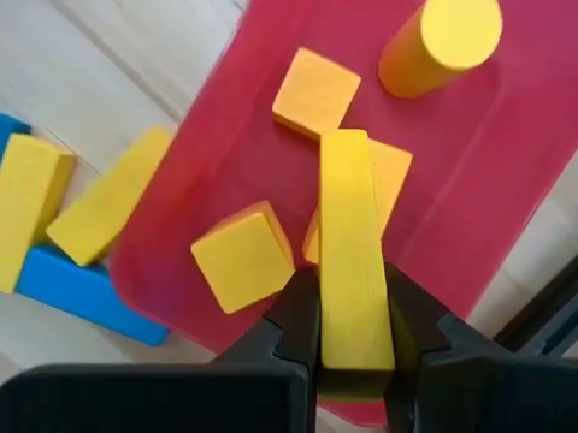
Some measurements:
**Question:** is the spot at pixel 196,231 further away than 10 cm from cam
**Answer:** Yes.

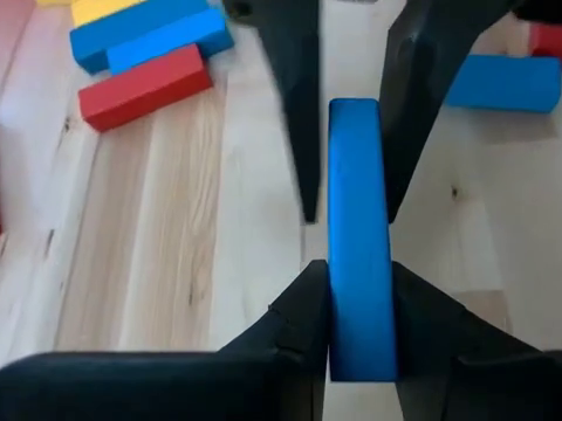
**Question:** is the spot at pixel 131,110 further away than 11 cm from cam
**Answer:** Yes.

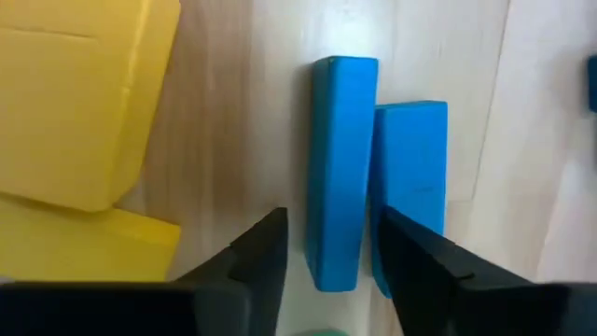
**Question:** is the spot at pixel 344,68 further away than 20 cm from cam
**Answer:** No.

